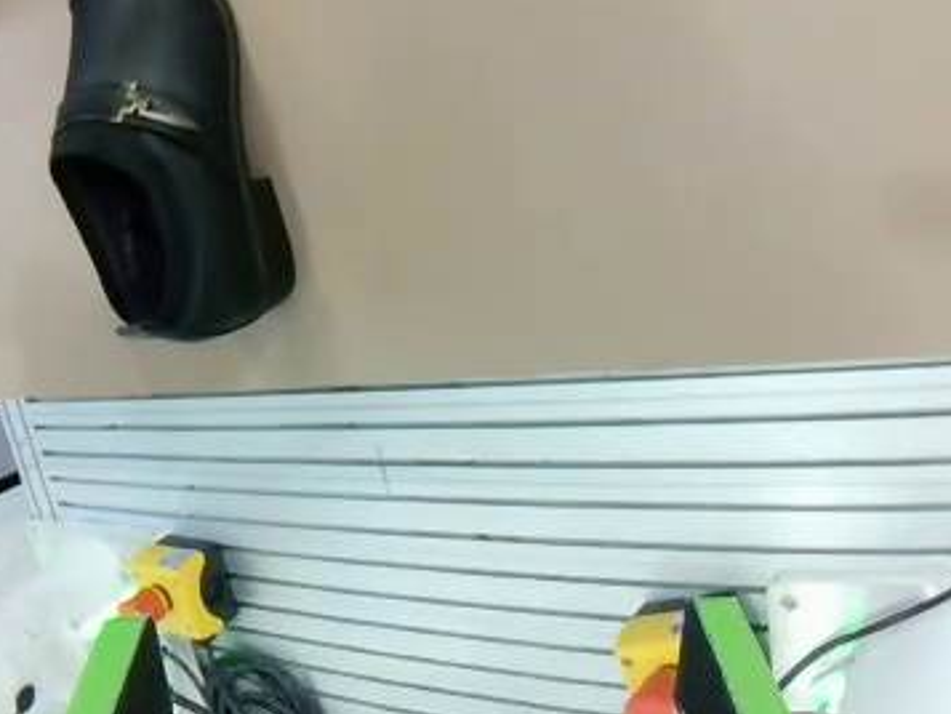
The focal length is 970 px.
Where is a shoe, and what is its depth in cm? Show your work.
Location: (185, 235)
Opposite edges: (55, 134), (239, 88)
Size in pixels = sqrt((239 - 55)^2 + (134 - 88)^2) = 190 px
True size ≈ 10.1 cm
Distance = focal length * true size / size in pixels = 970 * 10.1 / 190 = 51.6 cm
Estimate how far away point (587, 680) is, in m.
0.702
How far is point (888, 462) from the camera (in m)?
0.524
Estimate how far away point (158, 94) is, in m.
0.471
